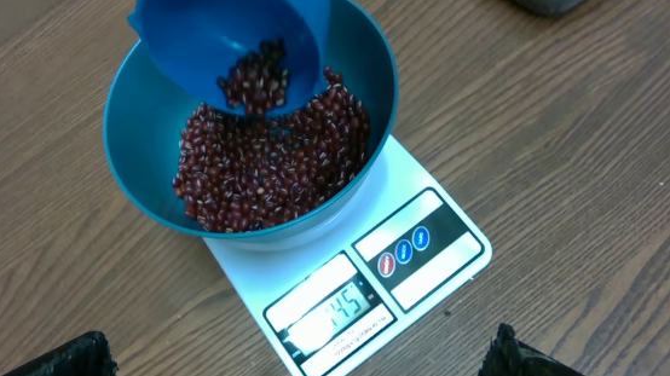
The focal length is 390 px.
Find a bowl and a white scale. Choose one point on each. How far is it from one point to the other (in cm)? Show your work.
Bowl: pixel (149, 108), depth ≈ 25.5 cm
White scale: pixel (345, 285), depth ≈ 25.5 cm
Offset in the image plane ≈ 17.2 cm
Depth offset = 25.5 − 25.5 = 0.0 cm
Straight-line distance = √(offset in the image plane² + depth offset²) = √(17.2² + 0.0²) = 17.2 cm
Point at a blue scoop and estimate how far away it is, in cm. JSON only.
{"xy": [200, 32], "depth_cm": 20.1}
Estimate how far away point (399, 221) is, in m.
0.262
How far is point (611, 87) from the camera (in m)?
0.291
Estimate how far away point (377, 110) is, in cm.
23.7
